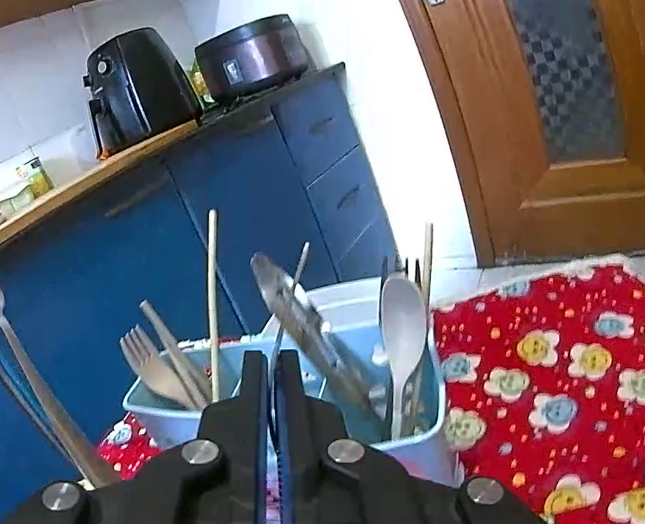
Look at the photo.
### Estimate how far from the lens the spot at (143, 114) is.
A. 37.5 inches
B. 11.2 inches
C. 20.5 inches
A

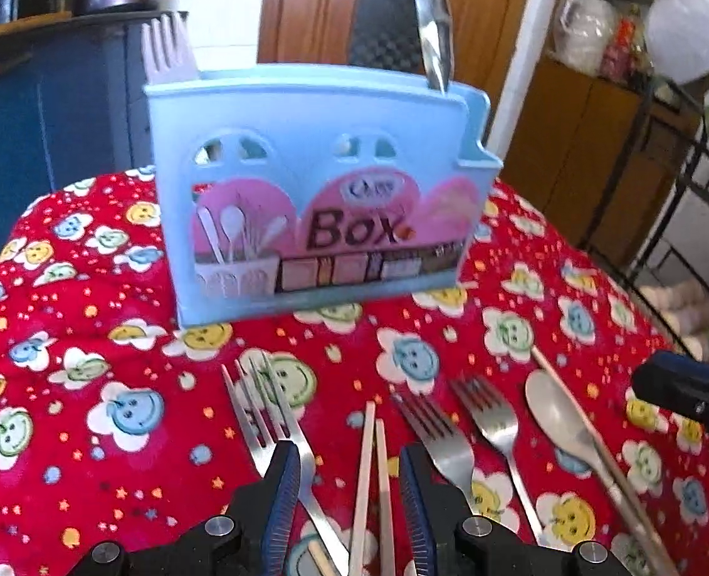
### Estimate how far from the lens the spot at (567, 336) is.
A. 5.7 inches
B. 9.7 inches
B

